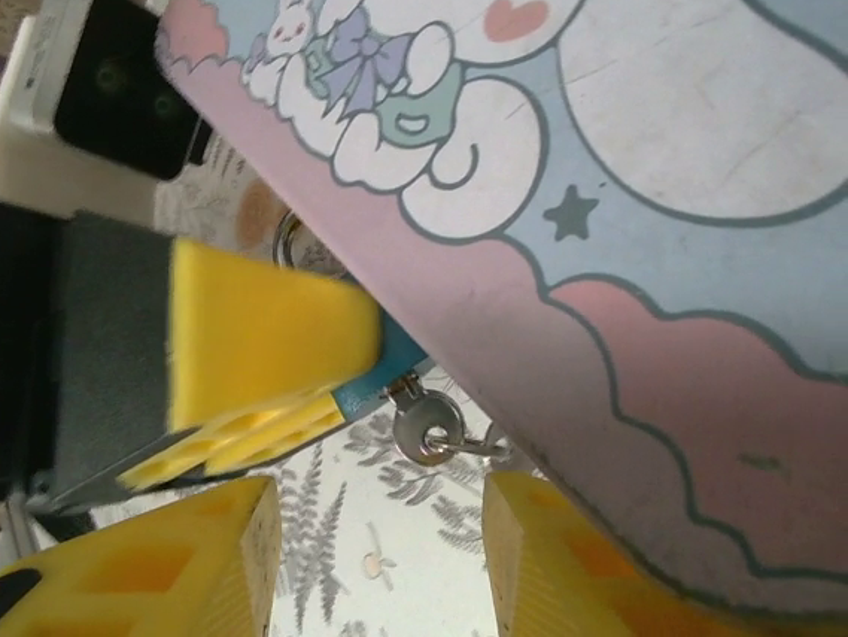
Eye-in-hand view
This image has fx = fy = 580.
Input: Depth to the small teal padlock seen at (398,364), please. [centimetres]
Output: The small teal padlock seen at (398,364) sits about 11.0 centimetres away.
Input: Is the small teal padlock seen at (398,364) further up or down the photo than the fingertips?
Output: In the photo, the small teal padlock seen at (398,364) appears further up.
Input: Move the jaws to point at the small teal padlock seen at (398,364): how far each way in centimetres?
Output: 0.3 centimetres right and 1.1 centimetres up to line up with the small teal padlock seen at (398,364).
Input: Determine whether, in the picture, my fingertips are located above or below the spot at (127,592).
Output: The fingertips appear above the spot at (127,592) in the picture.
